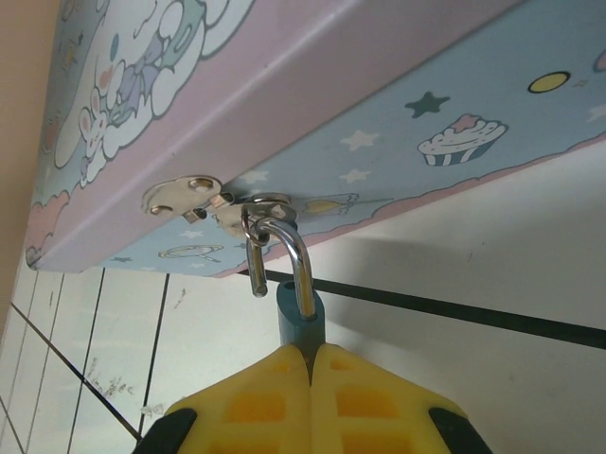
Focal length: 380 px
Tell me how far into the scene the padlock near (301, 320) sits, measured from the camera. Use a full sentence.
Judging by eye, the padlock near (301, 320) is 0.095 metres from the camera.

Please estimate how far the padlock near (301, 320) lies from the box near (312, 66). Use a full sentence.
Taking depth into account, the padlock near (301, 320) and the box near (312, 66) are 0.063 metres apart.

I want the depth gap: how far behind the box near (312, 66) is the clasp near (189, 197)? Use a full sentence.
How much farther the clasp near (189, 197) is than the box near (312, 66) from the camera: 0.030 metres.

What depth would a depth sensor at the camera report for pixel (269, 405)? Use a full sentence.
The range from the camera to pixel (269, 405) is 0.071 metres.

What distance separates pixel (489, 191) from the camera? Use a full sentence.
The estimated depth of pixel (489, 191) from the camera is 0.099 metres.

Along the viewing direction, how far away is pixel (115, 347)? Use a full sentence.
Pixel (115, 347) has a depth from the camera of 0.240 metres.

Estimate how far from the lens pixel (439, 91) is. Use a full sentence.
Measured from the camera, pixel (439, 91) is 0.060 metres away.

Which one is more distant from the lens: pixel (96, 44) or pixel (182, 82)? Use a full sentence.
Between pixel (96, 44) and pixel (182, 82), the object deeper in the scene is pixel (96, 44).

